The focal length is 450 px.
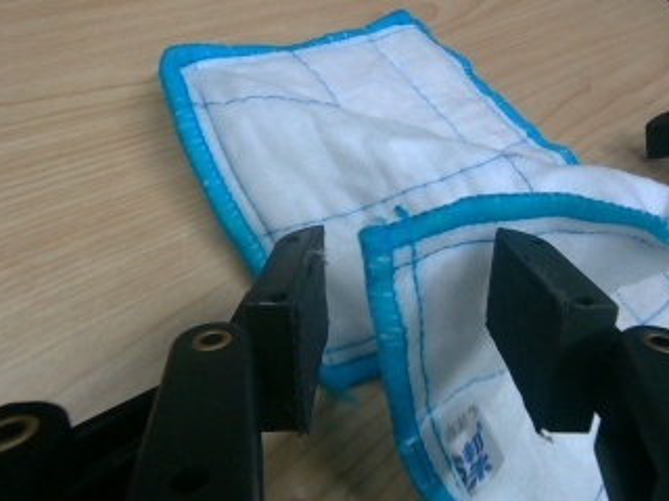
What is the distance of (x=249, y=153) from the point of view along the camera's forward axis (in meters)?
0.156

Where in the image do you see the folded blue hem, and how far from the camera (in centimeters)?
(469, 213), 10.6 centimeters

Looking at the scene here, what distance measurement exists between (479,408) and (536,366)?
0.044m

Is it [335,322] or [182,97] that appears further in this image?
[182,97]

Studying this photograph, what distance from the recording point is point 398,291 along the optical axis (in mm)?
104

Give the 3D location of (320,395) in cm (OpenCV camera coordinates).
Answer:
(-0.4, 4.0, 12.5)

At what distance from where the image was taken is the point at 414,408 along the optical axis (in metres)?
0.109

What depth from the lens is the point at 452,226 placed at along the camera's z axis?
10.5cm

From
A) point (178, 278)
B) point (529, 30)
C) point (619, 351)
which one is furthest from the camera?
point (529, 30)

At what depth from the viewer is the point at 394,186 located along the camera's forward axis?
151 mm

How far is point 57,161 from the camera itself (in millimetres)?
147

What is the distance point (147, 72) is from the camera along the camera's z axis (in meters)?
0.178

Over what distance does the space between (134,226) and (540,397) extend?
12.0cm

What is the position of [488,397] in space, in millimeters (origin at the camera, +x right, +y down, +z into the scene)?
(42, 40, 119)

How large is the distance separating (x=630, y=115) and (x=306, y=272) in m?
0.258

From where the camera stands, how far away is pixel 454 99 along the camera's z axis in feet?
0.697

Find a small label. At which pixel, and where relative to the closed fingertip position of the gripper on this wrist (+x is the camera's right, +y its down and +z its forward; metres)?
(471, 451), offset (0.015, 0.043, -0.003)

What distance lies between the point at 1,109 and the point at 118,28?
0.196ft

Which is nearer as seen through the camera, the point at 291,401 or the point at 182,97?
the point at 291,401

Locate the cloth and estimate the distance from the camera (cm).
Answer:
(343, 136), 15.7 cm
